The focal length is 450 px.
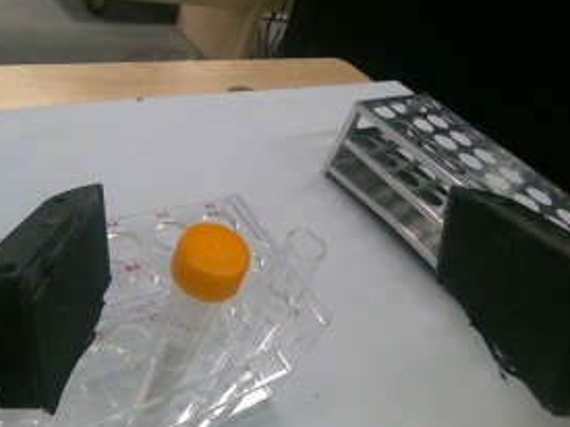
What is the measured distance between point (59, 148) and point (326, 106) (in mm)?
298

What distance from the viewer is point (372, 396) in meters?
0.257

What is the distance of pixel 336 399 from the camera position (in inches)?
9.74

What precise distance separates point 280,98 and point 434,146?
0.630ft

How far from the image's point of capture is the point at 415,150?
336 millimetres

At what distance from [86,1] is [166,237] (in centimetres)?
237.9

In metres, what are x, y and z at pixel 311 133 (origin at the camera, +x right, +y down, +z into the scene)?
(0.026, -0.079, 0.451)

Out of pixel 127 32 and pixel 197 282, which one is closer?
pixel 197 282

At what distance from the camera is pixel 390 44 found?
126.6cm

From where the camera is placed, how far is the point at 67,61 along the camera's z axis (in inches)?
65.54

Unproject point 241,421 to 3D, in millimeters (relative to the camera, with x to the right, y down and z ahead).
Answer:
(-21, 100, 217)

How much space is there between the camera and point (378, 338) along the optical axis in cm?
29.0

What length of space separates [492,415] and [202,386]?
0.185 metres

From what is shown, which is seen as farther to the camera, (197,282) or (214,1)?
(214,1)

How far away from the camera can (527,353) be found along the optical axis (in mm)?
82

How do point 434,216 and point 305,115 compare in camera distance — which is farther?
point 305,115

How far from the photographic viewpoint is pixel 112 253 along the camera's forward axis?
172 millimetres

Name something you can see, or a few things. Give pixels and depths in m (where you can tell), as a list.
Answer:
- transparent plastic rack (245,345)
- orange-capped tube (208,268): 0.118 m
